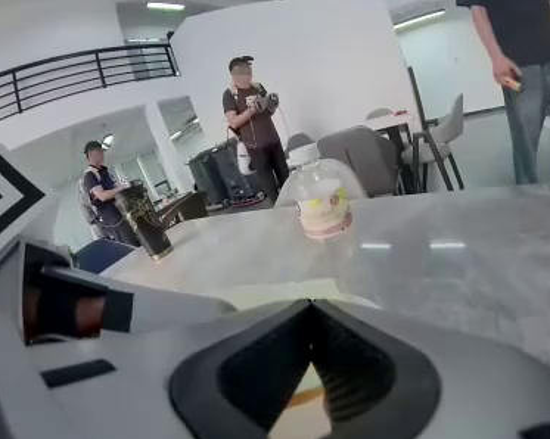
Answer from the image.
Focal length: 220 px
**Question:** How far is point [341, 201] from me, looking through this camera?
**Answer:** It's roughly 28.5 centimeters from the lens.

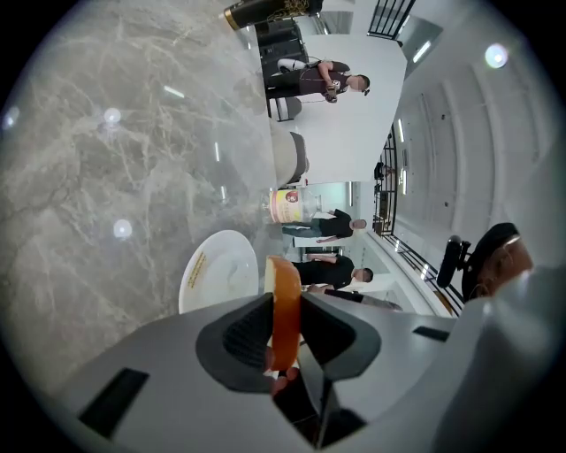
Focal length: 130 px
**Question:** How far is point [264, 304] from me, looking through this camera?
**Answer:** It's roughly 8.3 centimeters from the lens.

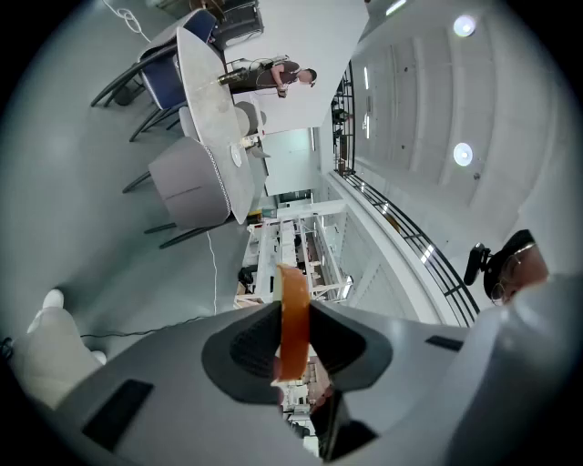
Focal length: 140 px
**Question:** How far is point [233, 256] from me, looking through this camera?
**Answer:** It's roughly 213.6 centimeters from the lens.

